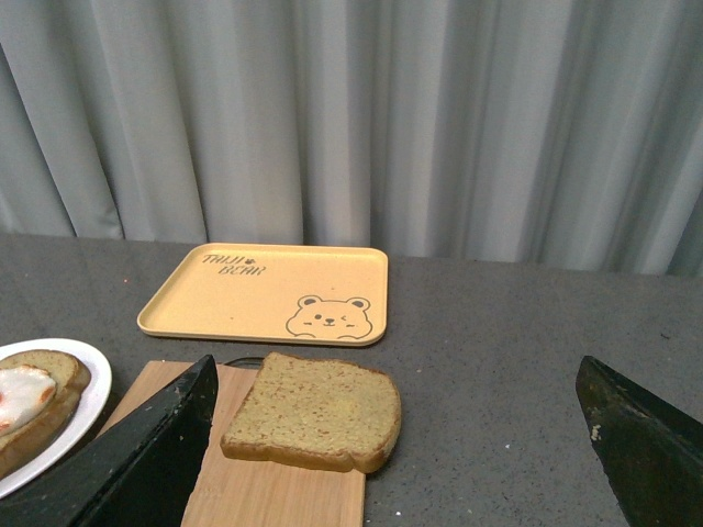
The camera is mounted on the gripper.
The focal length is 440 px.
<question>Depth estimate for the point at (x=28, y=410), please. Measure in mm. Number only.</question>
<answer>355</answer>
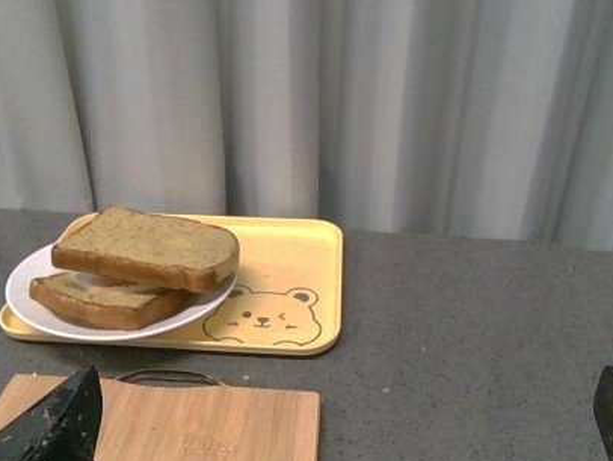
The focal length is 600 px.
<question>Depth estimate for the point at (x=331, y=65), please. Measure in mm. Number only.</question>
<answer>664</answer>
